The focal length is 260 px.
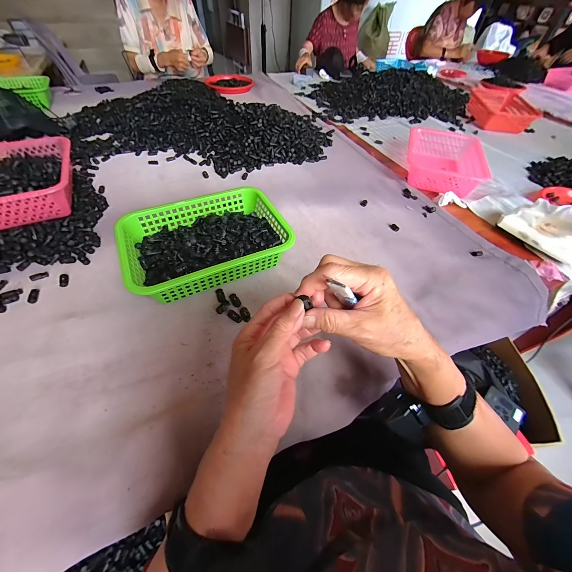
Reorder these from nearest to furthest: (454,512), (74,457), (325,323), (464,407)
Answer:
(325,323) < (464,407) < (74,457) < (454,512)

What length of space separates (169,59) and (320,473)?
1816mm

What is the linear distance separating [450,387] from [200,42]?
212.9 cm

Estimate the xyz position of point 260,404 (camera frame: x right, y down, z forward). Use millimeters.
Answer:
(-19, 90, 195)

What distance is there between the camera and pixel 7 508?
27.5 cm

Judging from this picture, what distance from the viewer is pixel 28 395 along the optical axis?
352 millimetres

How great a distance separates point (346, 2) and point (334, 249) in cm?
241.5

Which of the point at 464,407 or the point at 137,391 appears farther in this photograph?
the point at 137,391

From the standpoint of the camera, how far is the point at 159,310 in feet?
1.524

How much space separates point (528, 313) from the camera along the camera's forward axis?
1.713 ft

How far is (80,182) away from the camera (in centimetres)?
68.9

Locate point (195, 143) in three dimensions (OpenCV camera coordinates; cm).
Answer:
(-31.3, -49.2, 87.9)

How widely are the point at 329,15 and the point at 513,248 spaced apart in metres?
2.453

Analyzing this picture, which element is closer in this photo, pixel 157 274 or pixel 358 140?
pixel 157 274

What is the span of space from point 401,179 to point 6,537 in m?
1.033

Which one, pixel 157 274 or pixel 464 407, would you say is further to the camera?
pixel 157 274

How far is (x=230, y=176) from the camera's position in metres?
0.773

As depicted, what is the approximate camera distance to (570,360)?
113.6 cm

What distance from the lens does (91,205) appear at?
0.631 metres

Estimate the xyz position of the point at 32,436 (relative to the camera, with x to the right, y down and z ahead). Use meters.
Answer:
(-0.315, 0.186, 0.317)

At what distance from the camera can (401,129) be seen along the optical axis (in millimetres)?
1122

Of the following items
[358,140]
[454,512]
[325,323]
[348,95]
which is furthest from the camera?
[348,95]

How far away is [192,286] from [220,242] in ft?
0.312
